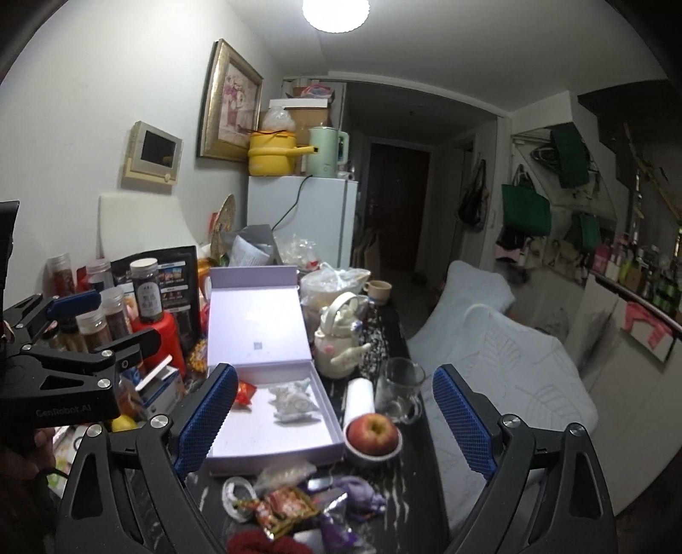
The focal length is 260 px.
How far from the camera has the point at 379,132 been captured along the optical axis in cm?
315.7

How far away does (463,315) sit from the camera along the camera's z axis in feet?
2.88

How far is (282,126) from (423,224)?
10.734ft

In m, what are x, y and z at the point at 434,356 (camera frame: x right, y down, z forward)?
(0.368, 0.244, 0.914)

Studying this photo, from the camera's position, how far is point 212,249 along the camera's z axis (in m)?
0.78

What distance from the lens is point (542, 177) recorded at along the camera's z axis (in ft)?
4.93

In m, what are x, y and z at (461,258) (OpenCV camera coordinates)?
(1.281, -0.324, 2.441)

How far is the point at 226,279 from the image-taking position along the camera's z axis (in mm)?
622

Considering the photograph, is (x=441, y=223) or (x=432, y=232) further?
(x=432, y=232)

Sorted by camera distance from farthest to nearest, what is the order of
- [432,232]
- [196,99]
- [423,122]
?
[432,232]
[423,122]
[196,99]

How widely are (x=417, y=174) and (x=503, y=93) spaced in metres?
2.47

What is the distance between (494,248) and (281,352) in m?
1.85

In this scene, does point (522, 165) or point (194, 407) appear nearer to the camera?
point (194, 407)

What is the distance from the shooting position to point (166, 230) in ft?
2.16

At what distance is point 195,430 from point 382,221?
4.03 meters

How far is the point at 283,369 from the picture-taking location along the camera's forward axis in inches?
21.07

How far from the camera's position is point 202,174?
84.6 centimetres

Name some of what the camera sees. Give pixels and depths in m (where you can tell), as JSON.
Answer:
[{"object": "open lavender box", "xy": [273, 443], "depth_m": 0.394}, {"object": "white roll", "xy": [360, 399], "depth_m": 0.492}, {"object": "white wrapped packet", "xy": [292, 399], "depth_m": 0.451}, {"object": "glass mug", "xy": [401, 390]}, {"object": "bowl", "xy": [374, 460], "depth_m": 0.330}, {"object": "white teapot", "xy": [341, 345], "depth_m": 0.539}]
